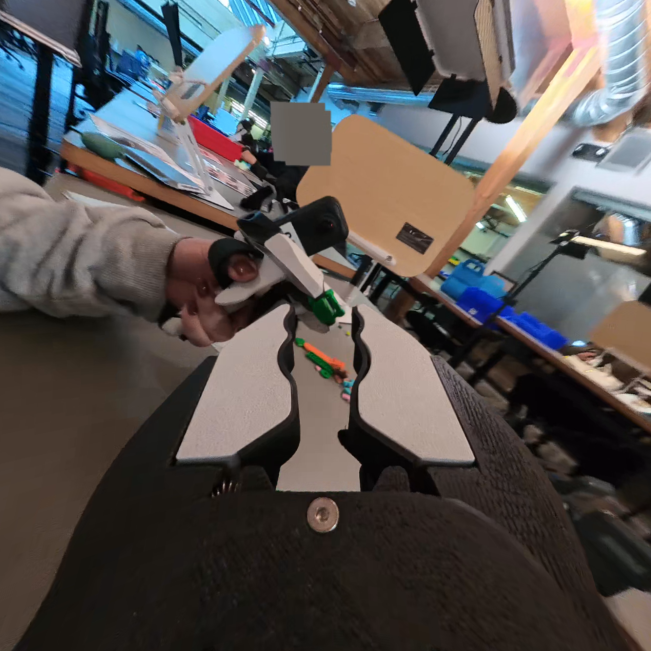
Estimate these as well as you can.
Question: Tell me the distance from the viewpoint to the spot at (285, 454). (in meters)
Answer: 0.074

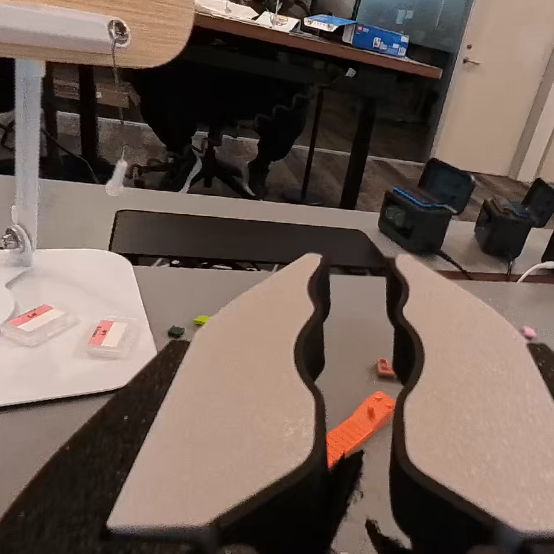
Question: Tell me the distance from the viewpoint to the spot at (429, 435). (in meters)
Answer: 0.072

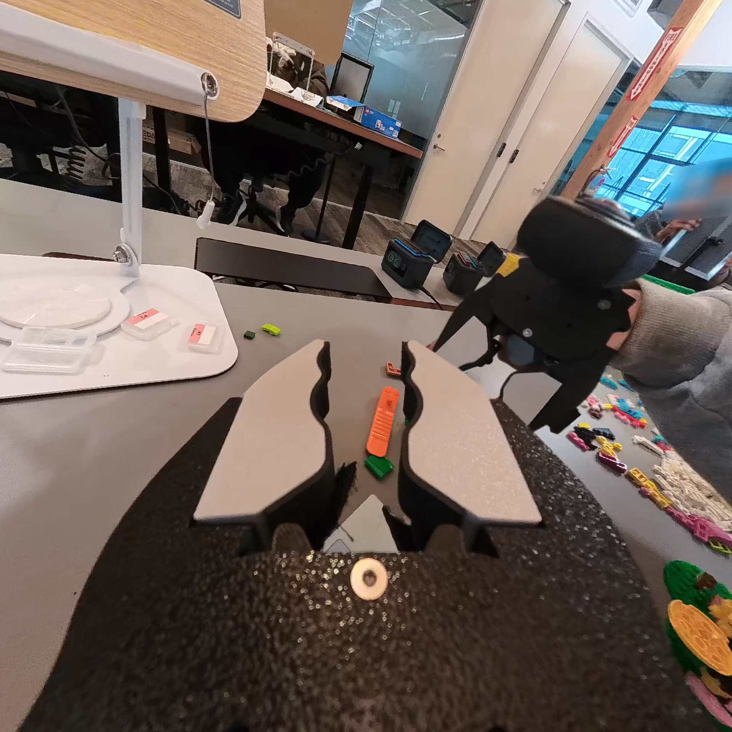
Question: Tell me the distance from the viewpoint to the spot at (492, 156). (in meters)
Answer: 3.934

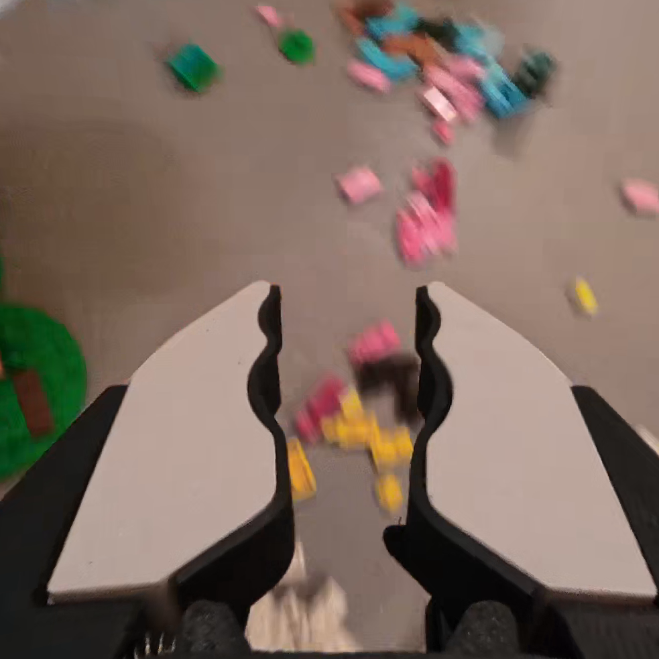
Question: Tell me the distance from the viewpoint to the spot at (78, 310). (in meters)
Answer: 0.218

